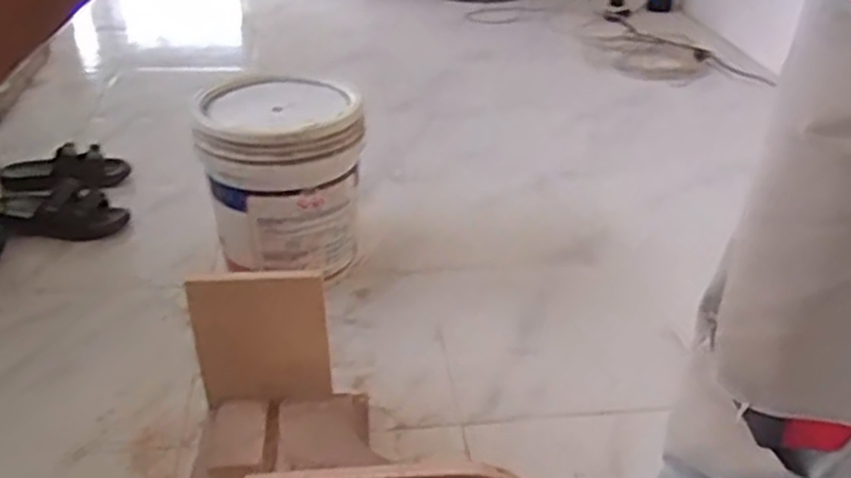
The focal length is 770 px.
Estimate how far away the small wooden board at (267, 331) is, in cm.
110.3
